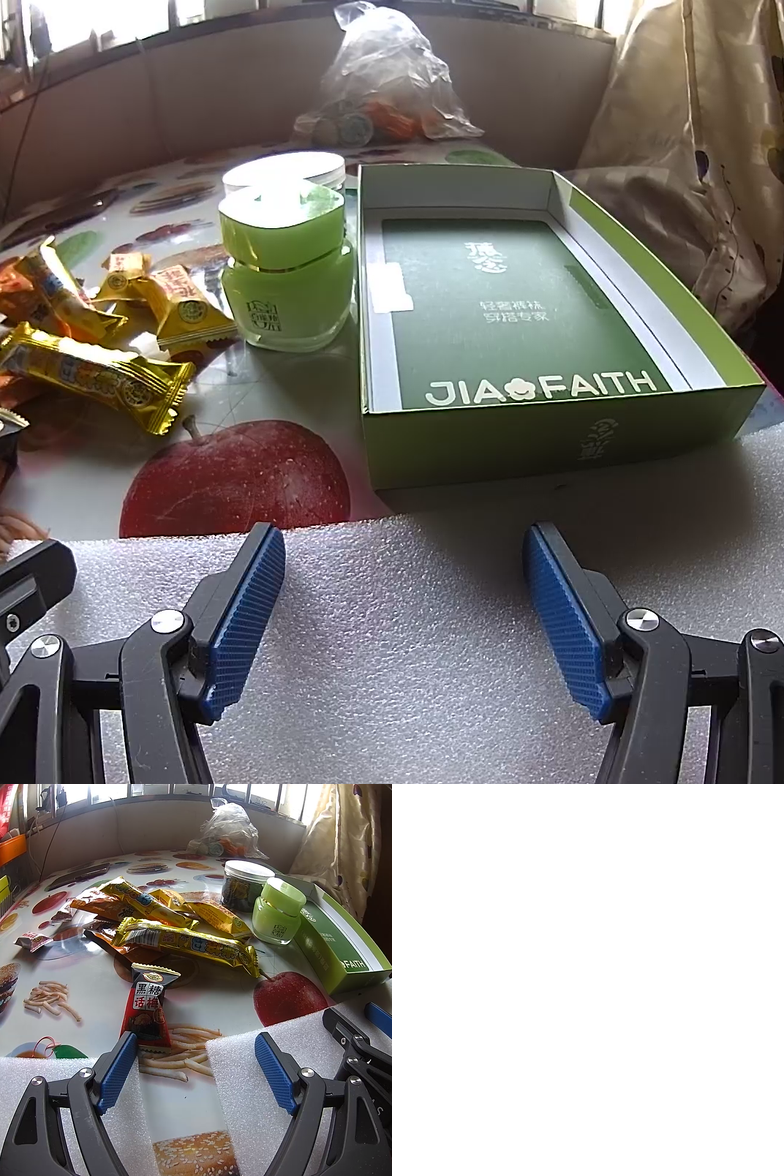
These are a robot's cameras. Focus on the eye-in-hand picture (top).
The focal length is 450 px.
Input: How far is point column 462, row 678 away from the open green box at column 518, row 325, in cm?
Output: 15.8 cm
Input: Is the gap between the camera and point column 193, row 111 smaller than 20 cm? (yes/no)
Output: No
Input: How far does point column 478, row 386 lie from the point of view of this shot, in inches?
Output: 6.9 in
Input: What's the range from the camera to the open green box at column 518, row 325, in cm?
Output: 20.7 cm
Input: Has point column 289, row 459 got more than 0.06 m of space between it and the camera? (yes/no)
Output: Yes
